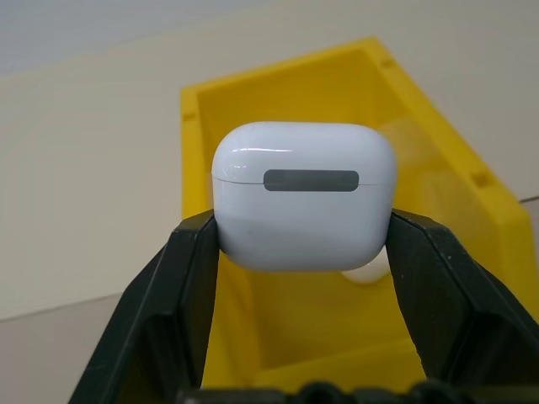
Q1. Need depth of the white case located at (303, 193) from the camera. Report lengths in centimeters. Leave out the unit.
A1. 8.6

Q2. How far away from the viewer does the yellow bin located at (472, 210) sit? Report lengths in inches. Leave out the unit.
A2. 4.5

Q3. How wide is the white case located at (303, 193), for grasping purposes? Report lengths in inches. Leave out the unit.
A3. 1.9

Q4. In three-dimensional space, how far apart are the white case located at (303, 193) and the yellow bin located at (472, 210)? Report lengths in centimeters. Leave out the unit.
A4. 6.8

